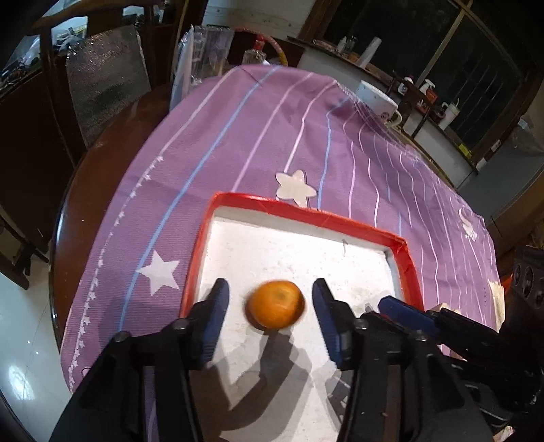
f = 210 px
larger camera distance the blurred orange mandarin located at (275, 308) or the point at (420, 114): the point at (420, 114)
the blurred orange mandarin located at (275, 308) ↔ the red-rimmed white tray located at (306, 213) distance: 0.08 m
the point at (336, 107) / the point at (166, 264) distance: 0.37 m
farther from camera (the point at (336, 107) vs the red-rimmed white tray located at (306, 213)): the point at (336, 107)
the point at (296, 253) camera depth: 0.17 m
